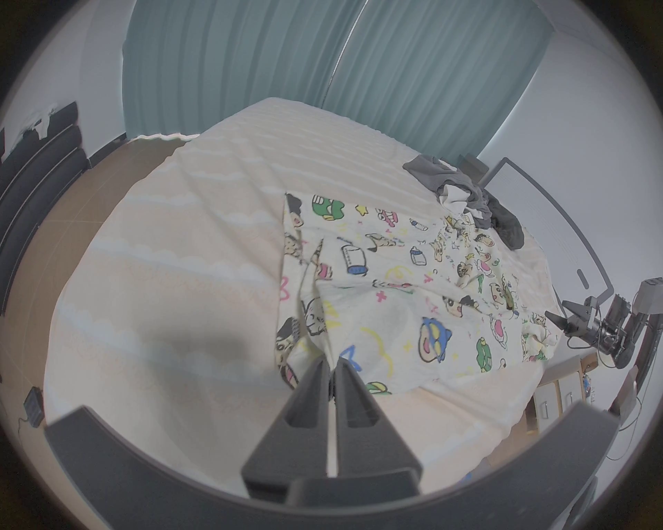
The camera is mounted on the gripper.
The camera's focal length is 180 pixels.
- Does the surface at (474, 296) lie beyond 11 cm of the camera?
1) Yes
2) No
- 1
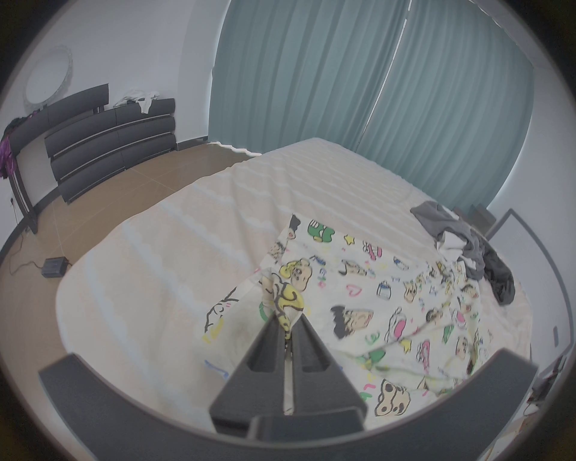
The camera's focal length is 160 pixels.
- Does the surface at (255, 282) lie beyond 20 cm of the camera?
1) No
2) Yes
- 1
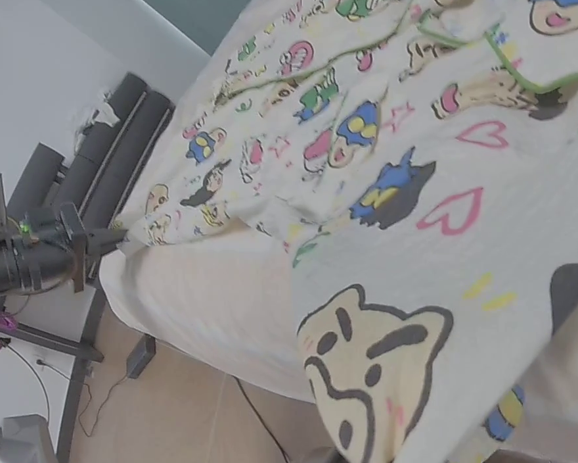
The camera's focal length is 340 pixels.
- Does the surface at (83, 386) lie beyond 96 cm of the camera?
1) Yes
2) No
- 1
